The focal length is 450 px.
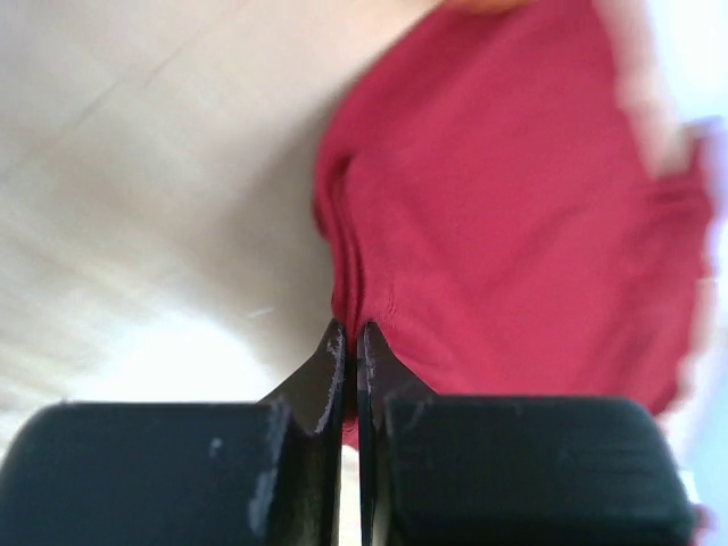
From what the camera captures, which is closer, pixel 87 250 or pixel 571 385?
pixel 87 250

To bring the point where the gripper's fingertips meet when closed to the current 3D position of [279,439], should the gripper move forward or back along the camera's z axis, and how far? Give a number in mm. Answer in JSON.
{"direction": "back", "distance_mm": 116}

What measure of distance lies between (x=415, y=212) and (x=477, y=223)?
0.05m

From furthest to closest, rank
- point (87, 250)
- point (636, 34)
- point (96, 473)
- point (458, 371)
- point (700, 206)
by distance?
point (700, 206) → point (636, 34) → point (458, 371) → point (87, 250) → point (96, 473)

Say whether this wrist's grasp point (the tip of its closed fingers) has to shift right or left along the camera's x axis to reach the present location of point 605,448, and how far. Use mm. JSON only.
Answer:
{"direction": "right", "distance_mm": 21}

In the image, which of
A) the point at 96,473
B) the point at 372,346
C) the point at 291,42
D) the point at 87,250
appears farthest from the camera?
the point at 291,42

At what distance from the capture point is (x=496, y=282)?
295 millimetres

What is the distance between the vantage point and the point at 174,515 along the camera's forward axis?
2.9cm

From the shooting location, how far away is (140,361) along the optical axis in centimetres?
17.8

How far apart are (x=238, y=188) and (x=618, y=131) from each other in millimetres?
314

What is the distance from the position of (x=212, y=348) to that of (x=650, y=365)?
0.45 m

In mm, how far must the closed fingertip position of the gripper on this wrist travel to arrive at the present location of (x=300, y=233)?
76

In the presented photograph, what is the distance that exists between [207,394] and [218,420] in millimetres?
180

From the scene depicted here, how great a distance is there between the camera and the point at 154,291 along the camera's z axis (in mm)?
176

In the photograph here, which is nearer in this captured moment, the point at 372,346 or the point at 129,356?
the point at 372,346

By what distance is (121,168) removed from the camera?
0.16m

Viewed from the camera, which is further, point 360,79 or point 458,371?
point 458,371

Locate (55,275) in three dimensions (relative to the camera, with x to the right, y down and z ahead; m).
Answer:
(-0.109, 0.000, 0.155)

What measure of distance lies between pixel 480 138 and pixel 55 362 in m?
0.23

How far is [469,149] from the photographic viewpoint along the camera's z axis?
25.6 centimetres

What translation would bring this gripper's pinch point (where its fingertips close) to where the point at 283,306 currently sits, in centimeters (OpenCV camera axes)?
(-3.5, -0.4, 6.2)

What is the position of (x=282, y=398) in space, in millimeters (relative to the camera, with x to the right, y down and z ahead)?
(-15, 23, 83)

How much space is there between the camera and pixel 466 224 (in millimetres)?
268

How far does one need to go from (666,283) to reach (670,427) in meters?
0.29

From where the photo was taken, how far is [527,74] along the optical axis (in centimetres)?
27.0

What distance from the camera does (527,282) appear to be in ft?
1.03

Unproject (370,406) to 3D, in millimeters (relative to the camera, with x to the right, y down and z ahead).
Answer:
(1, 23, 80)
